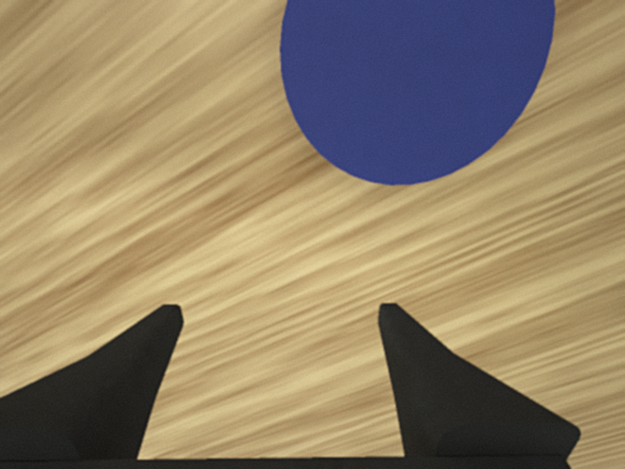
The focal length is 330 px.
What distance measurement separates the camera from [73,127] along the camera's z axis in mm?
149

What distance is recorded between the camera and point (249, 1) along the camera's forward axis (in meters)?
0.127

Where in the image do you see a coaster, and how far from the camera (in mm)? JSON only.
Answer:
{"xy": [410, 79], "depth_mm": 135}

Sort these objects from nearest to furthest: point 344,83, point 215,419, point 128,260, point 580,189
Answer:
point 344,83 → point 580,189 → point 128,260 → point 215,419

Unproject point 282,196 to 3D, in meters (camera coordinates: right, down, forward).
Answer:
(-0.015, -0.019, 0.163)

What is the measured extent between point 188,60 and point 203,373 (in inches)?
7.32

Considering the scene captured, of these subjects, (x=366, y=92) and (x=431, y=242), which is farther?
(x=431, y=242)

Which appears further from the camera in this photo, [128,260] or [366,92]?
[128,260]

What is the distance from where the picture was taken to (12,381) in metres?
0.229

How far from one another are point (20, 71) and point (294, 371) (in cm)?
20.9

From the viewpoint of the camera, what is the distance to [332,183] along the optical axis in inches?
6.28

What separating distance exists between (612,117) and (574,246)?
0.064 metres

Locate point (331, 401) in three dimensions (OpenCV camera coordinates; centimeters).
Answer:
(1.3, 11.6, 23.3)

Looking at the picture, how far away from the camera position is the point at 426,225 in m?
0.169

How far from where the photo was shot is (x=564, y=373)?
21.6 cm

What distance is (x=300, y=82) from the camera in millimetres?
136

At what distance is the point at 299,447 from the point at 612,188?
0.262m

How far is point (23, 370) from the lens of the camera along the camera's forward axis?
22.4 cm
